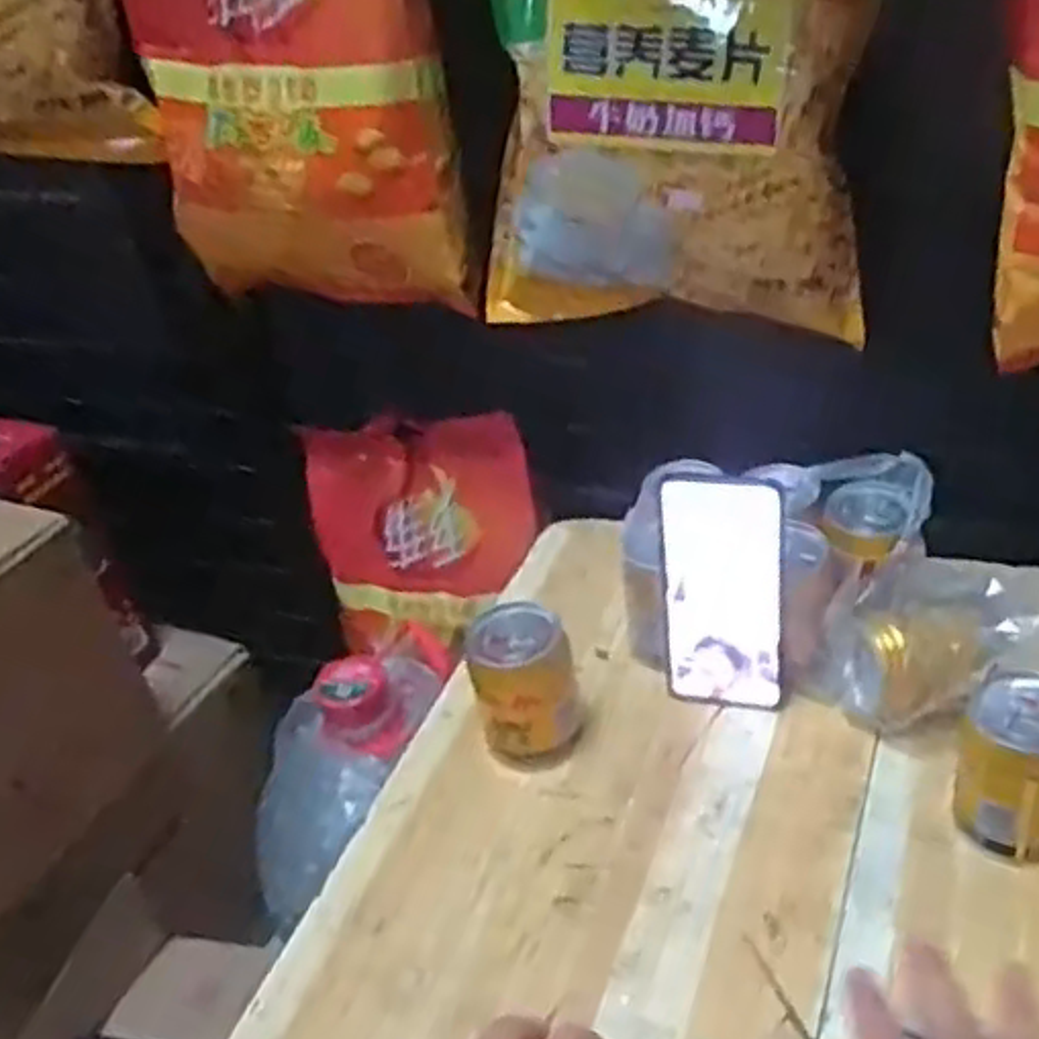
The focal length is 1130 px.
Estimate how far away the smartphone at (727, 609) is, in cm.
71.8
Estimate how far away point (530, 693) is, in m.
0.688
